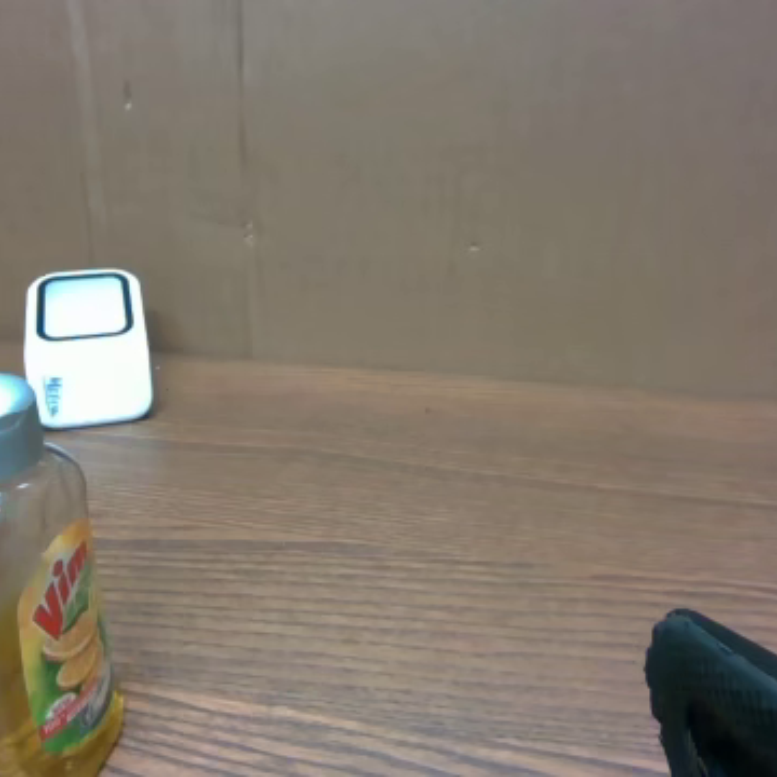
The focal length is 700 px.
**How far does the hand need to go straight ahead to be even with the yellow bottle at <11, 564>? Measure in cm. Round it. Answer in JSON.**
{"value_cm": 11}

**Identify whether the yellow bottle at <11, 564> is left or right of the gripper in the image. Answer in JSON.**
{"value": "left"}

